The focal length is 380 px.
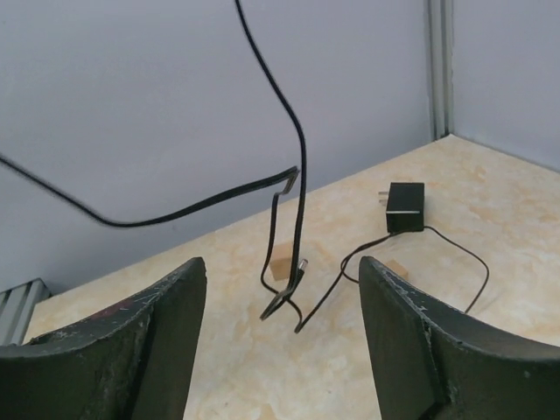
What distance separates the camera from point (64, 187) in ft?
1.77

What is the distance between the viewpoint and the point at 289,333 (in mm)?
374

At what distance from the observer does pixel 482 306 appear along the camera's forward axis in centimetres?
34.2

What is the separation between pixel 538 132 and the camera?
525 millimetres

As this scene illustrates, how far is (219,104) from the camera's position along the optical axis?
564 millimetres

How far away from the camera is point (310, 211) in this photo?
558 millimetres

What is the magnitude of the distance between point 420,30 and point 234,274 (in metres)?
0.50

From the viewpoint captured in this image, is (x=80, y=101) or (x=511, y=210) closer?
(x=511, y=210)

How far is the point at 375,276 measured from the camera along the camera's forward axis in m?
0.12

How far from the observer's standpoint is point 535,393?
0.157ft

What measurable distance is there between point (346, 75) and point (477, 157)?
243mm

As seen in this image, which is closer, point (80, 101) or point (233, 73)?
point (80, 101)

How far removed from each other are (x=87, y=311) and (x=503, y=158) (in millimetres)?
616

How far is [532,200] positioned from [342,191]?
0.25m

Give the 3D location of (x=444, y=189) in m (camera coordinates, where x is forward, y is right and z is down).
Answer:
(0.518, 0.229, -0.028)

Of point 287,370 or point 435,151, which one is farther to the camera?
point 435,151

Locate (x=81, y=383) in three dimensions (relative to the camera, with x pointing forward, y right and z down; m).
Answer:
(0.060, -0.031, 0.027)

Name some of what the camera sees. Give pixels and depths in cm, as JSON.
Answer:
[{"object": "small plug", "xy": [302, 264], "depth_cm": 45.4}, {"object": "black power adapter", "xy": [405, 206], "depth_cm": 45.4}]
